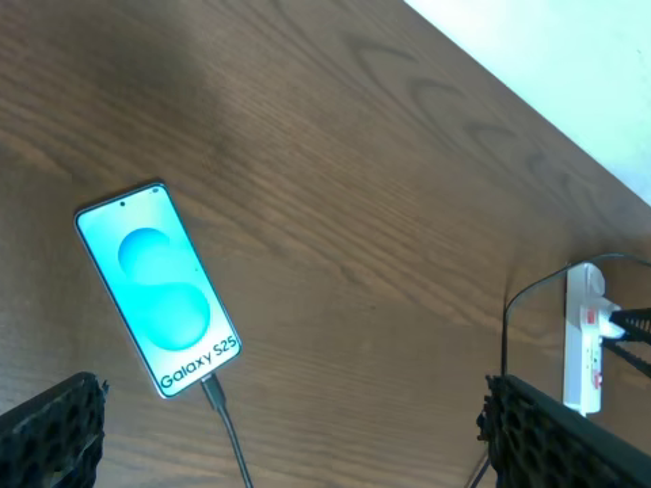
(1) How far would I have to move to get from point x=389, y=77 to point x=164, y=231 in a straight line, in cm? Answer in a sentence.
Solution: The 3D distance between point x=389, y=77 and point x=164, y=231 comes to 31.7 centimeters.
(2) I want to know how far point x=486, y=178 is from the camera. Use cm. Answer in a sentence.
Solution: From the lens, point x=486, y=178 is about 58.5 centimeters away.
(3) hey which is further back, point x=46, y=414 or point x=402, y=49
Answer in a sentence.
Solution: As for point x=46, y=414 and point x=402, y=49, the farther away is point x=402, y=49.
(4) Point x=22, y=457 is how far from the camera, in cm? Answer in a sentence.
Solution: The distance from the camera to point x=22, y=457 is 6.9 centimeters.
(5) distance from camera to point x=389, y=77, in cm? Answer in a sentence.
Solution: By my estimate, point x=389, y=77 is 49.9 centimeters from the camera.
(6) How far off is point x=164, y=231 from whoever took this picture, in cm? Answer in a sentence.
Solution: The camera's distance to point x=164, y=231 comes out to 31.7 centimeters.
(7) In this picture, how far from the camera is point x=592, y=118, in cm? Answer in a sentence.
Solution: The camera's distance to point x=592, y=118 comes out to 69.0 centimeters.
